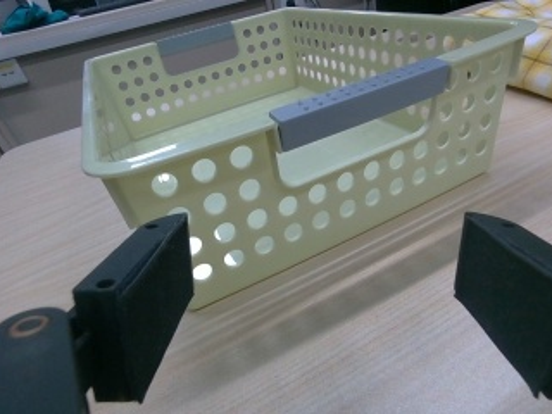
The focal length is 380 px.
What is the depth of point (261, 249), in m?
0.175
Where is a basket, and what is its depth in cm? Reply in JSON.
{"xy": [290, 142], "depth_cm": 13.6}
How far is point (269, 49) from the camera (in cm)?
40.2
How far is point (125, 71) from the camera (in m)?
0.352
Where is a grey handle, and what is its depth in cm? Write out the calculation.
Location: (359, 102)
Edge pixels: (357, 83), (369, 119)
Apparent span = sqrt((369 - 357)^2 + (119 - 83)^2) = 38 px
Physical span ≈ 1.4 cm
Distance = focal length * physical span / apparent span = 380 * 1.4 / 38 = 14.0 cm
